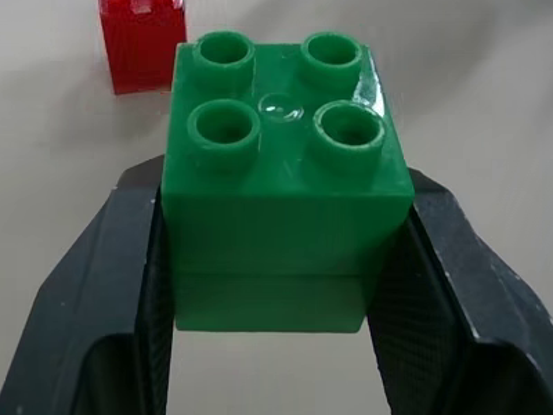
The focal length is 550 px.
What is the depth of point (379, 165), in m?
0.073
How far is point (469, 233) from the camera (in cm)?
6.9
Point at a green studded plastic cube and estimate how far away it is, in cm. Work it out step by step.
Position in the image: (286, 181)
Edge pixels: (163, 181), (409, 181)
Size in pixels = 409 - 163 = 246 px
Physical size ≈ 3.2 cm
Distance = focal length * physical size / size in pixels = 550 * 3.2 / 246 = 7.2 cm
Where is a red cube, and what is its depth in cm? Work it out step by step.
Position in the image: (138, 4)
Edge pixels: (105, 33), (184, 22)
Size in pixels = sqrt((184 - 105)^2 + (33 - 22)^2) = 80 px
Physical size ≈ 3.2 cm
Distance = focal length * physical size / size in pixels = 550 * 3.2 / 80 = 22.0 cm
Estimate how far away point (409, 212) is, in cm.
7.4
